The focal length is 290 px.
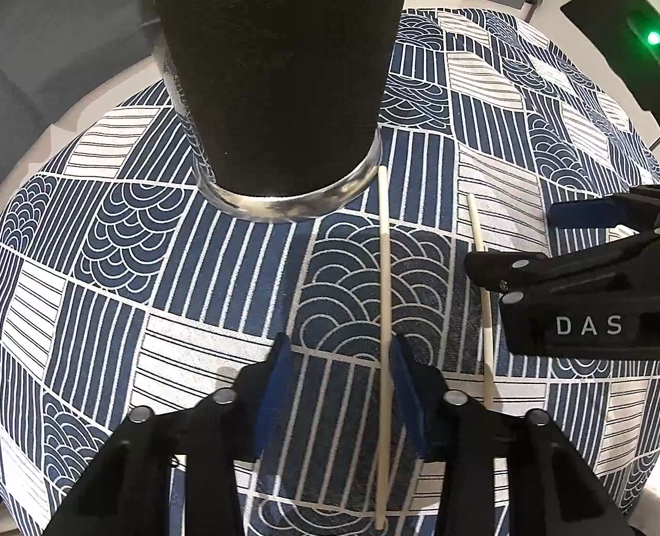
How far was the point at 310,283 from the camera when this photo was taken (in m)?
0.138

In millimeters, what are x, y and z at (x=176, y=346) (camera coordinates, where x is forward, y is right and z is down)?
(124, -75, 38)

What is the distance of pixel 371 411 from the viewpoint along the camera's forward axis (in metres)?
0.119

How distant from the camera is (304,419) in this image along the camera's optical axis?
11.7 cm

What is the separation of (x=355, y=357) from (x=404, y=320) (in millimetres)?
30

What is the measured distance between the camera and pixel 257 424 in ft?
0.234

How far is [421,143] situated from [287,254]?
115mm

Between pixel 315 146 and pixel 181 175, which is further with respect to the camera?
pixel 181 175

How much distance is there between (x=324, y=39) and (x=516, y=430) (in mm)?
129

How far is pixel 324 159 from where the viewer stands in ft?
0.413

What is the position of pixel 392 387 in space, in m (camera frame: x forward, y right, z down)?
(0.123, 0.028, 0.055)

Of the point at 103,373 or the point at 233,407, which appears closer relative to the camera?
the point at 233,407

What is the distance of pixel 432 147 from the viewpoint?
0.173 meters

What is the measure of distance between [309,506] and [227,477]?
84 millimetres

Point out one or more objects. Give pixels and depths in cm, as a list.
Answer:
- tall black holder [272, 80]: 7.8 cm

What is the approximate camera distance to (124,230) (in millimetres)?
144

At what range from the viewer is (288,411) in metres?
0.118
